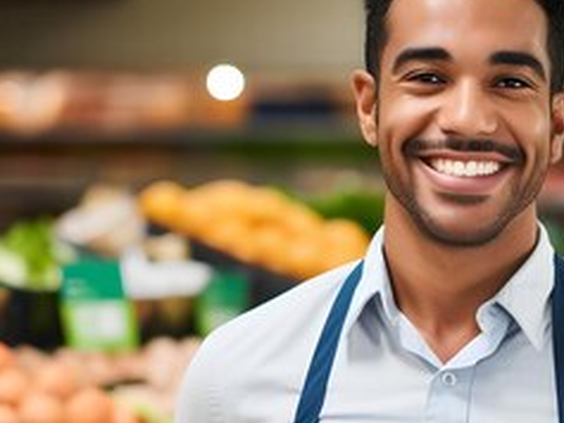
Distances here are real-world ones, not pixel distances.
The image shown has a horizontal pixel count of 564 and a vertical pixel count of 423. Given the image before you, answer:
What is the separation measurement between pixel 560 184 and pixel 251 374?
8.16m

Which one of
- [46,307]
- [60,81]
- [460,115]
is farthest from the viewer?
[60,81]

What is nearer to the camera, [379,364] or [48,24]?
[379,364]

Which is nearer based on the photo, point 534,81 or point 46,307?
point 534,81

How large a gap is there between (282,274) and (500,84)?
3.00 meters

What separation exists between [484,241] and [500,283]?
0.09 metres

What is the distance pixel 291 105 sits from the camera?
34.8 feet

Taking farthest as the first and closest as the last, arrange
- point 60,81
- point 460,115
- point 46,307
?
point 60,81
point 46,307
point 460,115

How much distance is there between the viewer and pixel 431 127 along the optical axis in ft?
5.56

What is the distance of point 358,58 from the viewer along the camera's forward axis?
11264 mm

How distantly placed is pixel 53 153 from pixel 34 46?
1238 mm

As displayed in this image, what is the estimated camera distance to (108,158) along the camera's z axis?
37.3ft

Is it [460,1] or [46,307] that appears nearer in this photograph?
[460,1]

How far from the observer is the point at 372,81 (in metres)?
1.79

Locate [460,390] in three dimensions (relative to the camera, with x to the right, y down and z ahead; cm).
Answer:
(18, 18, 173)

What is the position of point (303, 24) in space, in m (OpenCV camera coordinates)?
(0.14, -1.23, 11.42)

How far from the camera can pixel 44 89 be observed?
11.5 m

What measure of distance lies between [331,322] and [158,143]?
9399 mm

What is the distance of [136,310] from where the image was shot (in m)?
4.17

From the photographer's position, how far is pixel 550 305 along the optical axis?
1.77 meters

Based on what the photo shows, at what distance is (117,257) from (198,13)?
23.9ft

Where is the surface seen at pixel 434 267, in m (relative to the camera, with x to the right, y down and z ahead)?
(0.16, 0.06, 1.78)

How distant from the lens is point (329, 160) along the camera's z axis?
1046cm
